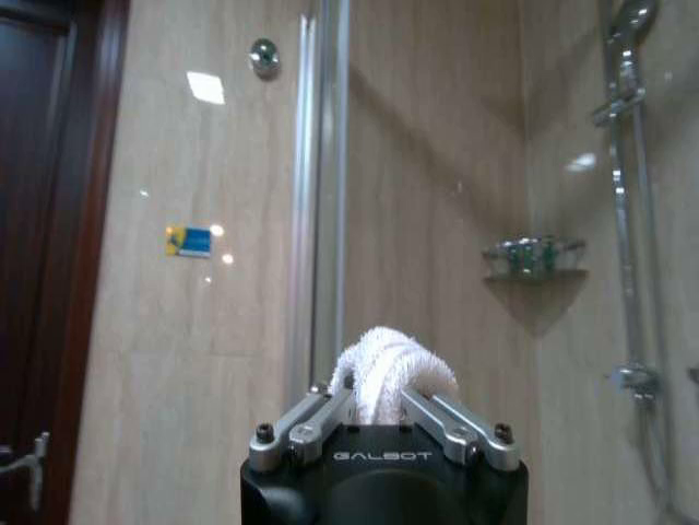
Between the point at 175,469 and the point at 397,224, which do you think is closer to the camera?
the point at 175,469

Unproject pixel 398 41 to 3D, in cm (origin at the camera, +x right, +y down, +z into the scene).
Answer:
(15.9, -61.7, 127.7)

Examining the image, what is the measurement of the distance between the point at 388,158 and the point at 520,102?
585mm

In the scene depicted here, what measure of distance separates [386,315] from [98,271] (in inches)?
31.95

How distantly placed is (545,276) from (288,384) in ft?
2.83

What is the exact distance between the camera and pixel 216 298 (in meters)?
1.00

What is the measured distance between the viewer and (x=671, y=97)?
0.87m

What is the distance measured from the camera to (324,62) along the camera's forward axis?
75.2 cm

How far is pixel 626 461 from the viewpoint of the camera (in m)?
0.92

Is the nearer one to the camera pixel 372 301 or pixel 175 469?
pixel 175 469

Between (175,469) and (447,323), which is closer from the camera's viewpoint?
(175,469)

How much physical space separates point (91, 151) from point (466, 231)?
1.16 m

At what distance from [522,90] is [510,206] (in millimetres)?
370

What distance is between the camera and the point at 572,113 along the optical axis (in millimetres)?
1151

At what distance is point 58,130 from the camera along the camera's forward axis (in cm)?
105.7

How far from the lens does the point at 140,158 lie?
1.01m

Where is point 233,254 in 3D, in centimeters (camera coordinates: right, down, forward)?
(-35.4, -3.1, 103.1)

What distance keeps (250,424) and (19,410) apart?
0.62 metres

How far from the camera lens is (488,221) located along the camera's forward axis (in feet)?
4.11

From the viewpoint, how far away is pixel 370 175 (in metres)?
1.18

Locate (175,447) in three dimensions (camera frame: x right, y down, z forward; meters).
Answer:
(-0.469, 0.353, 0.919)
